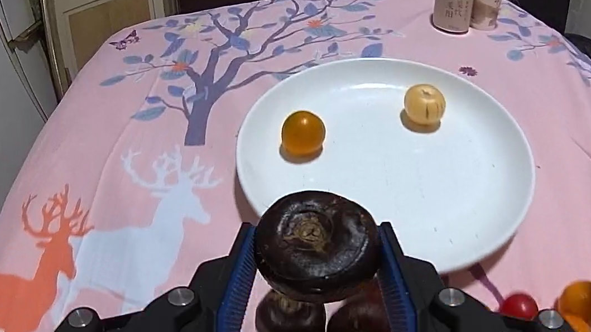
(1) If the two objects were slid sideways until they lined up along the camera's line of sight, which would block the other from view, the orange at (x=581, y=300) or the yellow-orange round fruit at (x=302, y=129)? Answer in JSON.
Solution: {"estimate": "the orange"}
(2) If this shot were printed on clear film and looked at from the front, would the orange at (x=581, y=300) appear on the left or right of the yellow-orange round fruit at (x=302, y=129)? Answer in JSON.
Solution: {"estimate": "right"}
(3) Does nudging the orange at (x=581, y=300) toward the right edge of the picture mean closing in on the yellow-orange round fruit at (x=302, y=129) sideways? Answer in JSON.
Solution: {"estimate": "no"}
(4) Once the picture is rotated 180 degrees, which would have the larger top-origin y pixel value, the yellow-orange round fruit at (x=302, y=129) or the orange at (x=581, y=300)? Answer in JSON.
Solution: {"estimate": "the yellow-orange round fruit"}
(5) If a horizontal line sweeps down the photo from its top edge, which would it touch first, the yellow-orange round fruit at (x=302, y=129) or the orange at (x=581, y=300)? Answer in JSON.
Solution: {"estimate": "the yellow-orange round fruit"}
(6) For the yellow-orange round fruit at (x=302, y=129) and the orange at (x=581, y=300) to be equally far from the camera by moving only the orange at (x=581, y=300), should the orange at (x=581, y=300) go away from the camera or toward the camera? Answer in JSON.
Solution: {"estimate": "away from the camera"}
